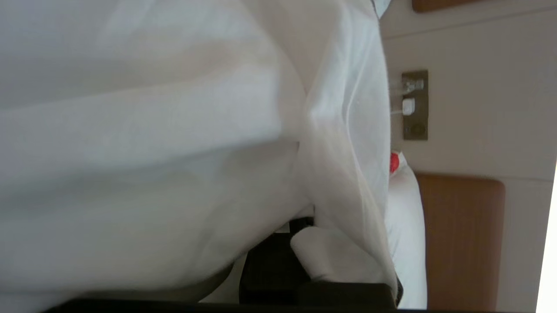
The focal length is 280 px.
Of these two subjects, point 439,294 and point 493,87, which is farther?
point 439,294

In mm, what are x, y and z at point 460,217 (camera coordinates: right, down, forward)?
(680, 213, 1064)

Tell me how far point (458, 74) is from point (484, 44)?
0.357 ft

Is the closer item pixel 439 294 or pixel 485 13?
pixel 485 13

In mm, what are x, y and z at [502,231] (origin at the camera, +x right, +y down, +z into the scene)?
(800, 253, 1011)

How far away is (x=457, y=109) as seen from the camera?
1002mm

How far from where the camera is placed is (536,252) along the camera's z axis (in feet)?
3.202

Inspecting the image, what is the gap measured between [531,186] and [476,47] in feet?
1.636

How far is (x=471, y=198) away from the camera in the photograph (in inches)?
40.65

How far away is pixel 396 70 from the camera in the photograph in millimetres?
1069

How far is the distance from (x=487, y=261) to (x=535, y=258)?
0.457 ft

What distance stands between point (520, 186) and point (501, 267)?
1.043 ft

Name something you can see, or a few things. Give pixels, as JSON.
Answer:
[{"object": "duvet", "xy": [152, 131]}]

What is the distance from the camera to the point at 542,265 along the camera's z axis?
965mm

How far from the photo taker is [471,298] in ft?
3.615

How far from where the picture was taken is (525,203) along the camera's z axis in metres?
0.962

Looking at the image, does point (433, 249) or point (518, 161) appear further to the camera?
point (433, 249)

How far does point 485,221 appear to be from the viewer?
3.359ft
